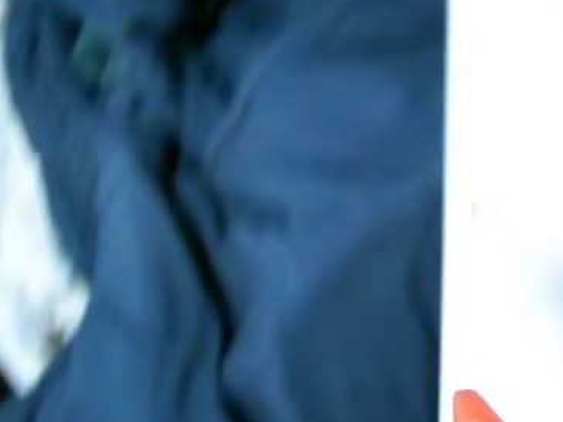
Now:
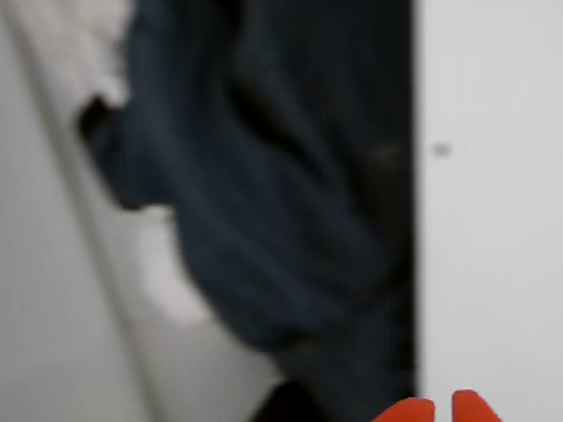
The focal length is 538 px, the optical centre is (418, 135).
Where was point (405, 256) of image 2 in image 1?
out of view
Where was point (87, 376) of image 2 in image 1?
out of view
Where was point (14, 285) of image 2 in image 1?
out of view
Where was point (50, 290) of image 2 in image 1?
out of view
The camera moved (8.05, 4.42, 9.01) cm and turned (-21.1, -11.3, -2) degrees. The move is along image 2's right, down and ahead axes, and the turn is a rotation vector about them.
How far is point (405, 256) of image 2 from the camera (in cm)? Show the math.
Match in image 1: out of view, so can't triangulate
Depth ≈ 44.5 cm
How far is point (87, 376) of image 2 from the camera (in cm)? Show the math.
Match in image 1: out of view, so can't triangulate
Depth ≈ 116.1 cm
